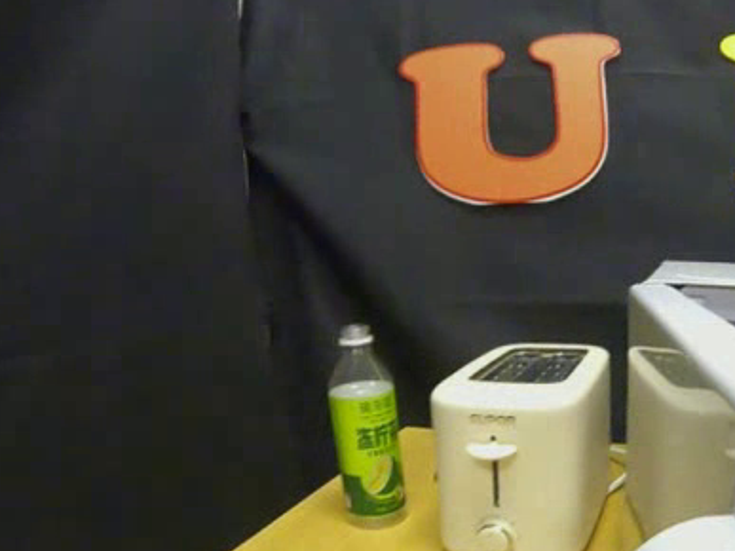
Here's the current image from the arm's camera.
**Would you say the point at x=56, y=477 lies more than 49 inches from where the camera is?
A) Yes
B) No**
B

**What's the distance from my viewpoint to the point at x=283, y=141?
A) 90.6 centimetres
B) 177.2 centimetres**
A

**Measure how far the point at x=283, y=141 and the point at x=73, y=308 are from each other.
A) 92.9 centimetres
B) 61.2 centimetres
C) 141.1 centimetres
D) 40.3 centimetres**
D

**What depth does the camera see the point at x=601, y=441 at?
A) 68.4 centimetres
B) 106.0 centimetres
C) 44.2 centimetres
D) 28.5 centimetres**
C

